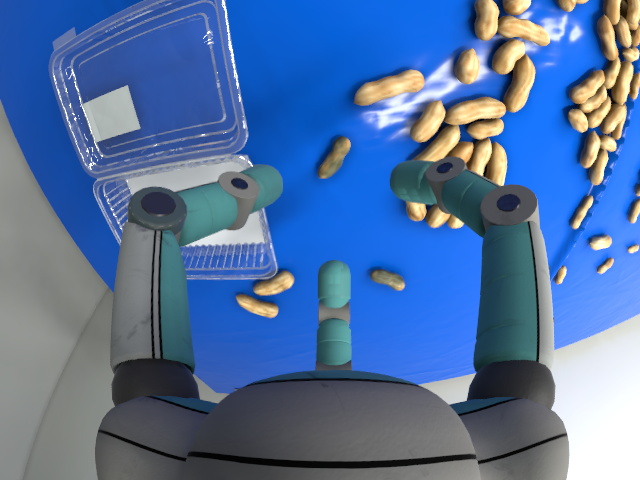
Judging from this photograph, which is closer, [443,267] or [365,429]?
[365,429]

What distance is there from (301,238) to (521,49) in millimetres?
267

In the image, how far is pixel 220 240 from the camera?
295 millimetres

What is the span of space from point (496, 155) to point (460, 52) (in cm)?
9.2

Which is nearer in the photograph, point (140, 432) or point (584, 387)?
point (140, 432)

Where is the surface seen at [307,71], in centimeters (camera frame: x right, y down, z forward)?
(-0.9, -12.7, 19.3)

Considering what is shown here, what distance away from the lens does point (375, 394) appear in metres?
0.030

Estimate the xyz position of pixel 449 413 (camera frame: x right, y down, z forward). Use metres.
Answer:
(0.016, 0.022, 0.029)

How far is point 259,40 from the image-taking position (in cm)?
17.7

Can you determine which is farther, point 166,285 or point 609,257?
point 609,257

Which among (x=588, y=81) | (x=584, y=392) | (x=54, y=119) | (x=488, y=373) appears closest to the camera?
(x=488, y=373)

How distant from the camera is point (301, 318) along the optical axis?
38.0cm

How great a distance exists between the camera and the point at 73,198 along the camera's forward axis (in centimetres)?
26.7

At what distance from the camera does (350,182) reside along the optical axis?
0.829 ft

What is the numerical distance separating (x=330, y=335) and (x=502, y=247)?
0.119m

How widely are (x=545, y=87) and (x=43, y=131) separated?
520 mm

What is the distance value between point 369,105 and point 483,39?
0.108 m

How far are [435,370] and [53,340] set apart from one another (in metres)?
1.347

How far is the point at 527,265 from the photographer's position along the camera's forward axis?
0.216 ft

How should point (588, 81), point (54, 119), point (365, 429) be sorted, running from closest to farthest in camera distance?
point (365, 429)
point (588, 81)
point (54, 119)

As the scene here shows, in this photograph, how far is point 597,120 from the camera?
17.0cm

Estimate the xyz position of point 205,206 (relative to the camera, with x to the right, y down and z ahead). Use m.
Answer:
(-0.043, -0.013, 0.104)

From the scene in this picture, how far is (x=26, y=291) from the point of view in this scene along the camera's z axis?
695mm
